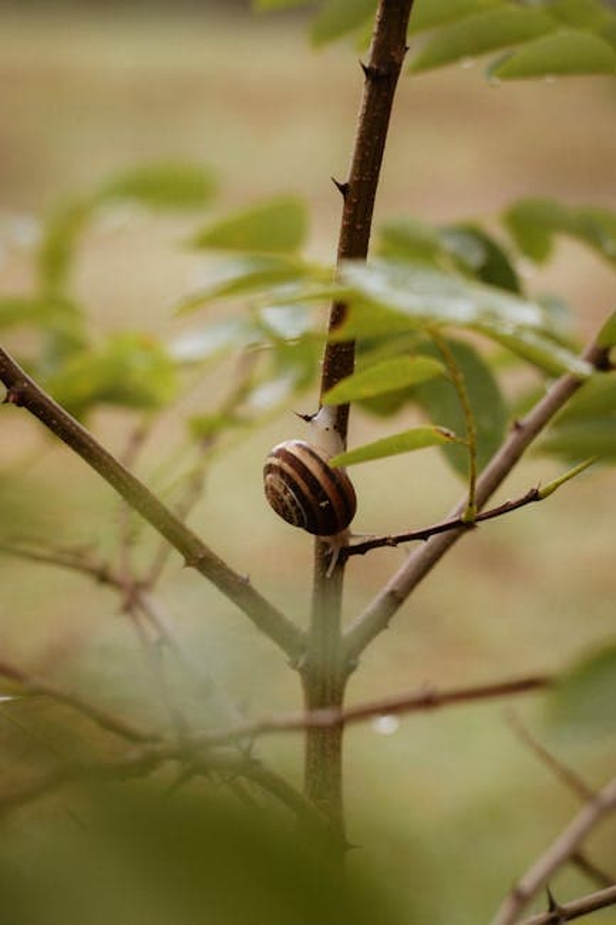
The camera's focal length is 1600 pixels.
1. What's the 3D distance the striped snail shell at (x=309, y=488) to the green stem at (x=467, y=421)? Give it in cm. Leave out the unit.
4.7
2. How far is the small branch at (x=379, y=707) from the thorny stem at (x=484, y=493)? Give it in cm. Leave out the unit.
12.5
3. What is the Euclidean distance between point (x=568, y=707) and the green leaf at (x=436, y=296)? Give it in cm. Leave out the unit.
9.0
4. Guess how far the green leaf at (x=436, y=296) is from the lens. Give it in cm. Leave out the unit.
26.0
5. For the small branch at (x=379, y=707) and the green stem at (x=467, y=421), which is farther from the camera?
green stem
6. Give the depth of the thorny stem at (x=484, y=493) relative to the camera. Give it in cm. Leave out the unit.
38.2
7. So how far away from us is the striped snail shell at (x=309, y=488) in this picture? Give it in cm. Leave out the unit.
34.4
